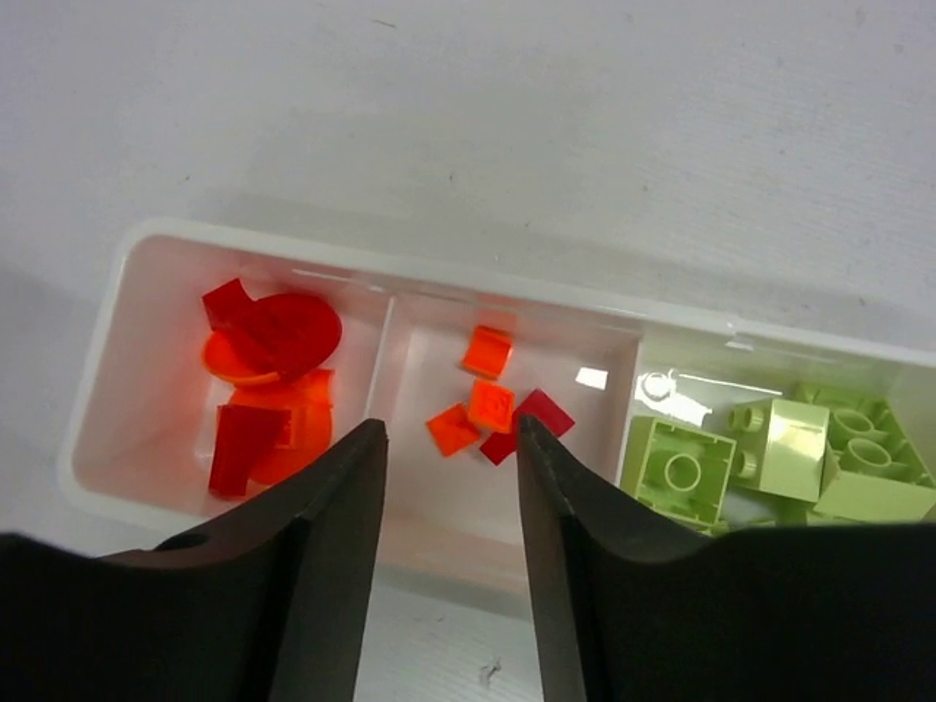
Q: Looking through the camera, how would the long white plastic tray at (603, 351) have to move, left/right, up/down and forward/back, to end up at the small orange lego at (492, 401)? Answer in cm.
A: 4cm left, 2cm down and 0cm back
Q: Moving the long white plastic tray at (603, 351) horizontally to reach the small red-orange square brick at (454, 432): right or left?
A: left
